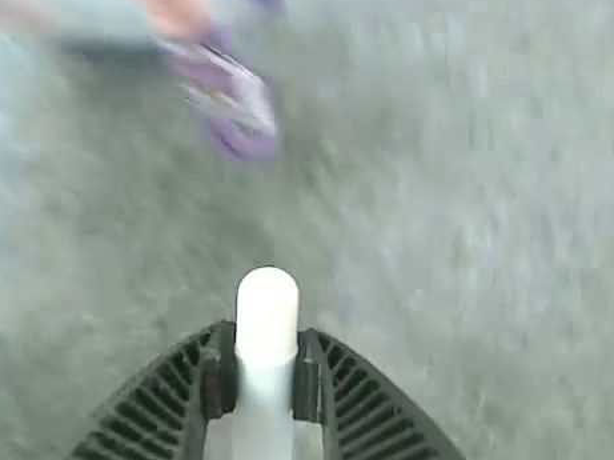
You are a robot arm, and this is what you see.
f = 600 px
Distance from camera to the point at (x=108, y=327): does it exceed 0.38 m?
Nope.
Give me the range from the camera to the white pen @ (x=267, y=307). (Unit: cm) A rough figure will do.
Approx. 12 cm.
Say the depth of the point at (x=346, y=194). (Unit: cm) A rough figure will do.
Approx. 29 cm.
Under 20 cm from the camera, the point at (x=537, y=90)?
Nope.
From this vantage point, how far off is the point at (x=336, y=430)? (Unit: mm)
Approx. 99 mm.
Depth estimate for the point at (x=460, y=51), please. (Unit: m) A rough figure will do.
Approx. 0.31 m.
